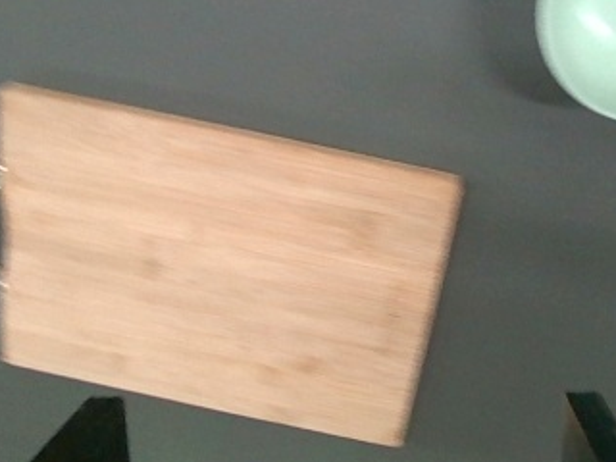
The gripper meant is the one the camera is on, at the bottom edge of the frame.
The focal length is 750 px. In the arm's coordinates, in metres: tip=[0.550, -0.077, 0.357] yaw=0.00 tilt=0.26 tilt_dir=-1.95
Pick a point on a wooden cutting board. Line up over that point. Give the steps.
Wooden cutting board: at (193, 262)
Going straight down, the gripper lands at: (430, 78)
Error right in the image ≈ -0.177 m
Error up in the image ≈ -0.139 m
Image right, in the arm's axes = (cos(yaw), sin(yaw)) = (cos(0.00), sin(0.00)) = (1.000, 0.000)
Image up, in the arm's axes = (-sin(yaw), cos(yaw)) = (0.000, 1.000)
Move = error right × image right + error up × image up = -0.177 × (1.000, 0.000) + (-0.139) × (0.000, 1.000) = (-0.177, -0.139) m
New position = tip + move = (0.550, -0.077) + (-0.177, -0.139) = (0.373, -0.216) m
Distance to move = √((-0.177)² + (-0.139)²) = 0.225 m
Lined up to begin with (within 0.02 m)? 0.225 ≥ 0.02, so no
